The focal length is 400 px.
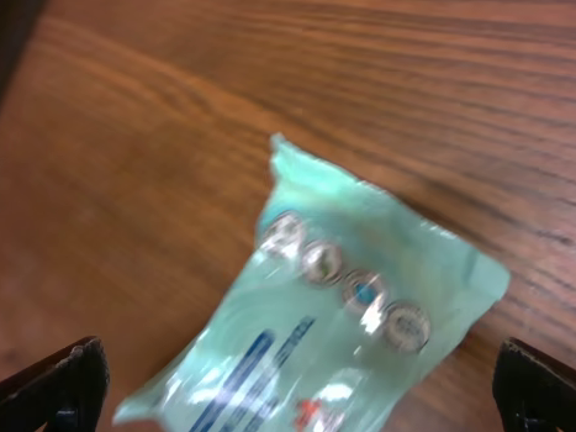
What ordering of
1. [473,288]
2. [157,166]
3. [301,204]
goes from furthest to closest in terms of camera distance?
[157,166], [301,204], [473,288]

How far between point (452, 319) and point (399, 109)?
0.078 meters

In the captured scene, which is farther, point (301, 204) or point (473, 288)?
point (301, 204)

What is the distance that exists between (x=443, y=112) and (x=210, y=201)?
101mm

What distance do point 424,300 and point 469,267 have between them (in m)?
0.019

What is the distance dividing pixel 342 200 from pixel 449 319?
56 millimetres

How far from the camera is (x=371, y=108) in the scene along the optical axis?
15.4 cm

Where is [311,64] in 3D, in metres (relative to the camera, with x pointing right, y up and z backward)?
(0.010, 0.063, -0.166)

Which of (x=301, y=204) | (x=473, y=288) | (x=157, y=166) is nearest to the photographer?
(x=473, y=288)

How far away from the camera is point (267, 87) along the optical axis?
0.567ft

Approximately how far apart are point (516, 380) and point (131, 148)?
18.3cm

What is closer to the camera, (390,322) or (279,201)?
(390,322)

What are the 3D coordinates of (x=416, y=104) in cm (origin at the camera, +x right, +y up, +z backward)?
(4.8, 4.2, -14.7)

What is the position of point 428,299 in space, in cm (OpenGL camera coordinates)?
(4.9, -2.9, -13.7)

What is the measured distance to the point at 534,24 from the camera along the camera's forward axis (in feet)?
0.443

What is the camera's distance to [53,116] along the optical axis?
0.223 meters

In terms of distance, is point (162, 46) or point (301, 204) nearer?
point (301, 204)

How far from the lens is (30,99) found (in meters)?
0.233

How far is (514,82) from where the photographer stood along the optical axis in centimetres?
13.5

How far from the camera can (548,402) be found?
7.4cm

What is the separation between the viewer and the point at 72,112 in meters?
0.218

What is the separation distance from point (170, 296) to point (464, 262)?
0.122 meters

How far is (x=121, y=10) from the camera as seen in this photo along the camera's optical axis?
21.4cm
